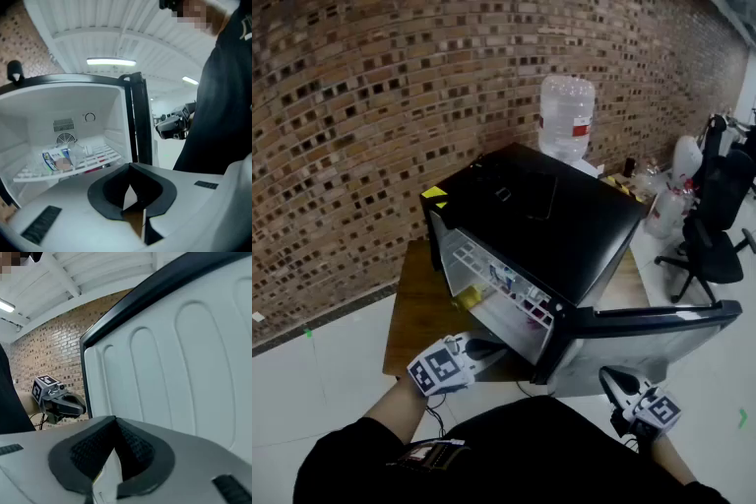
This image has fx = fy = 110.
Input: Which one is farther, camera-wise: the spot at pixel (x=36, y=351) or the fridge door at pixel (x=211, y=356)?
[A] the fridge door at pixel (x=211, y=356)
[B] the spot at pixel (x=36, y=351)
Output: B
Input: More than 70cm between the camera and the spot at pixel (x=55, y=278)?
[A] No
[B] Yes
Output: B
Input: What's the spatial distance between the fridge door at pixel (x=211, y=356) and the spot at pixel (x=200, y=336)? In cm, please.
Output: 2.1cm
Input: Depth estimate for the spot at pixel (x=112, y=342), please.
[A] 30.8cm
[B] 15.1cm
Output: B
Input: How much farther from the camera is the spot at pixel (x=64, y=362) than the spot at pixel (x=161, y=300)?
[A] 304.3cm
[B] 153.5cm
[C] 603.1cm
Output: B
